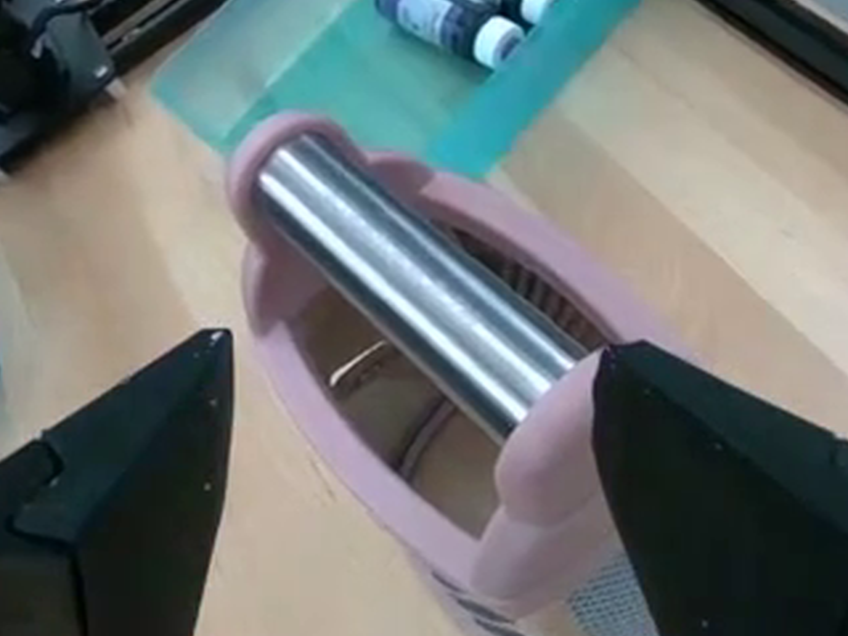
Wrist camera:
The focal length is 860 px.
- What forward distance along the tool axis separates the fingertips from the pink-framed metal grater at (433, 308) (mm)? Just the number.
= 63
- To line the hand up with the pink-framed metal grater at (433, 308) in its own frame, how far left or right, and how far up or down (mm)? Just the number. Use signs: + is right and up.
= (9, -24)
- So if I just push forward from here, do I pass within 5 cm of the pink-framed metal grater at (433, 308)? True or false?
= True.
